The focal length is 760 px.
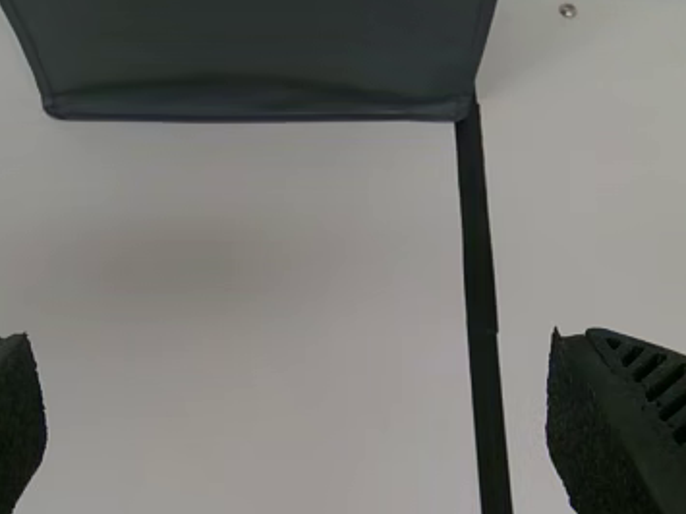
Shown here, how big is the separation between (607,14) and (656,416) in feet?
1.90

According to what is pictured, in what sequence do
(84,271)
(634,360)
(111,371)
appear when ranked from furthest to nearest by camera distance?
(84,271) → (111,371) → (634,360)

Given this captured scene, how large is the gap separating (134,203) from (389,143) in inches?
6.99

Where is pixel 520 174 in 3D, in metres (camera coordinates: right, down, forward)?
(0.123, -0.056, 0.527)

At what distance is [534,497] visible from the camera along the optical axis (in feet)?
1.38

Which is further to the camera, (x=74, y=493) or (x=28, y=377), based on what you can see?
(x=74, y=493)

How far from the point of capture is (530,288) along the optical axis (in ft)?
1.59

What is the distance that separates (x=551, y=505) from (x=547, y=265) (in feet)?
0.51

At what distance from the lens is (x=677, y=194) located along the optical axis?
0.53 m

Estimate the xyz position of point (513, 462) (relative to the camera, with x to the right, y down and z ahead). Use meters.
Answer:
(0.098, 0.119, 0.431)

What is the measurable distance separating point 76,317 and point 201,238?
0.302 feet

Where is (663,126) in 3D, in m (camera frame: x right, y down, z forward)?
(0.232, -0.094, 0.553)

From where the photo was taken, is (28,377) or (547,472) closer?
(28,377)

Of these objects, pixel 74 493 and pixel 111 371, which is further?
pixel 111 371

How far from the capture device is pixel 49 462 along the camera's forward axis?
420mm

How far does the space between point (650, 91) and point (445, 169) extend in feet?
0.57

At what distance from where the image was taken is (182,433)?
16.98 inches

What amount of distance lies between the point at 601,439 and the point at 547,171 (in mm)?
458

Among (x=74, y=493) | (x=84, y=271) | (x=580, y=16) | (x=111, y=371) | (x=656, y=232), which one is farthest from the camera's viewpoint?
(x=580, y=16)

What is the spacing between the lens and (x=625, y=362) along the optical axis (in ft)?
0.34

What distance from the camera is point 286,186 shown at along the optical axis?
1.686 ft

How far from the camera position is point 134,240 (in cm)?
49.0

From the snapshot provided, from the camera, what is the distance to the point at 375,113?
0.53 meters
